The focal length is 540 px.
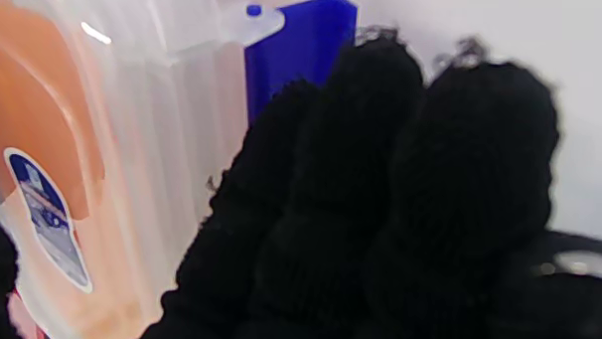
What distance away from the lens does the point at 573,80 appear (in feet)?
0.441

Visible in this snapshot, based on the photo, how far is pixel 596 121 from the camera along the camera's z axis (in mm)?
134

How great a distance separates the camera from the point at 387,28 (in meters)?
0.158

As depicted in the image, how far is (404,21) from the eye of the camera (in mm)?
155

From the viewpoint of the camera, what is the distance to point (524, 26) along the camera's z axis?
137mm

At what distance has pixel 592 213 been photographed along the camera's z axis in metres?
0.142
